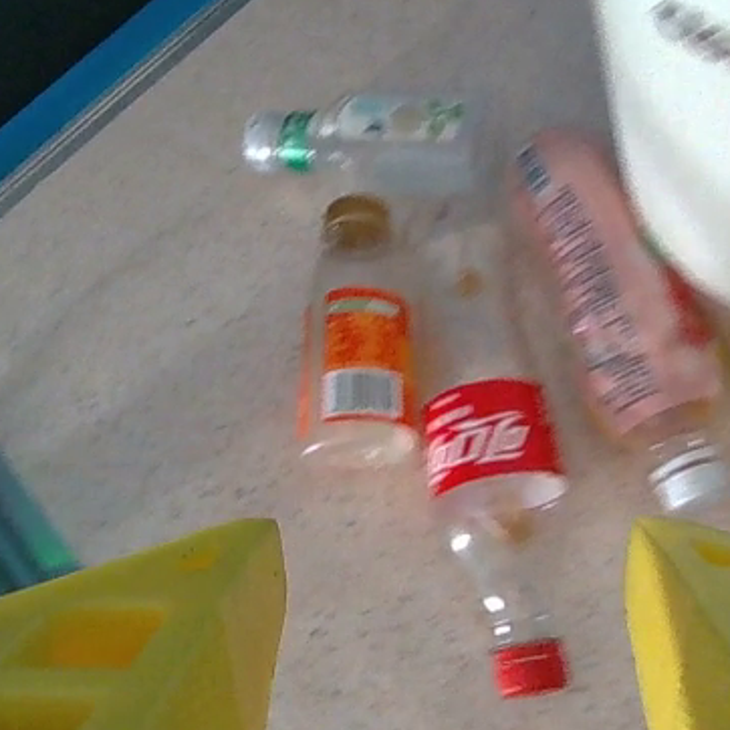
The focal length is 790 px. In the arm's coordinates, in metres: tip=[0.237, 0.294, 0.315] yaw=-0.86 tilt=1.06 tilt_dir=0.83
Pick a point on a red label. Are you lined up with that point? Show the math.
Red label: at (489, 428)
Going straight down, the gripper lands at: (601, 721)
Gap right in the picture: about -0.033 m
Gap up in the picture: about 0.112 m
Picture right, in the arm's axes = (cos(yaw), sin(yaw)) = (cos(-0.86), sin(-0.86)) = (0.652, -0.758)
Picture up, in the arm's axes = (-sin(yaw), cos(yaw)) = (0.758, 0.652)
Move = gap right * picture right + gap up * picture up = -0.033 * (0.652, -0.758) + 0.112 * (0.758, 0.652) = (0.063, 0.098) m
Target = tip + move = (0.237, 0.294) + (0.063, 0.098) = (0.300, 0.392) m
Distance to move = sqrt(0.063^2 + 0.098^2) = 0.117 m
Lined up (within 0.02 m)? 0.117 >= 0.02, so no
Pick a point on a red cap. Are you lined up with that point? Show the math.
Red cap: at (533, 668)
Going straight down, the gripper lands at: (601, 721)
Gap right in the picture: about -0.023 m
Gap up in the picture: about 0.017 m
Picture right, in the arm's axes = (cos(yaw), sin(yaw)) = (cos(-0.86), sin(-0.86)) = (0.652, -0.758)
Picture up, in the arm's axes = (-sin(yaw), cos(yaw)) = (0.758, 0.652)
Move = gap right * picture right + gap up * picture up = -0.023 * (0.652, -0.758) + 0.017 * (0.758, 0.652) = (-0.002, 0.029) m
Target = tip + move = (0.237, 0.294) + (-0.002, 0.029) = (0.235, 0.323) m
Distance to move = sqrt((-0.002)^2 + 0.029^2) = 0.029 m
Lined up (within 0.02 m)? 0.029 >= 0.02, so no
